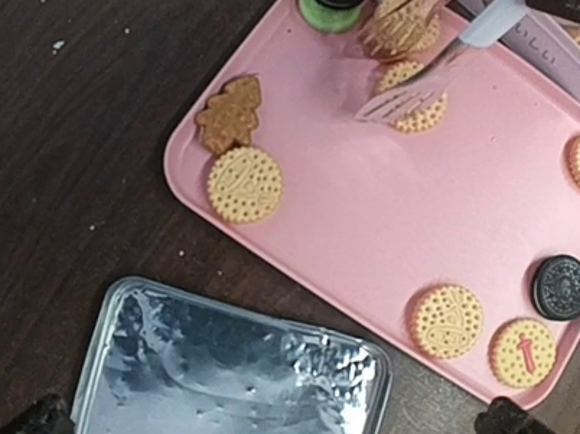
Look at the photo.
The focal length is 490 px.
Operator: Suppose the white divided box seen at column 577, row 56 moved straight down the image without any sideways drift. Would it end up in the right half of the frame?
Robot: yes
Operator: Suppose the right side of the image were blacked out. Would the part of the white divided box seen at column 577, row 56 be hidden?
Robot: yes
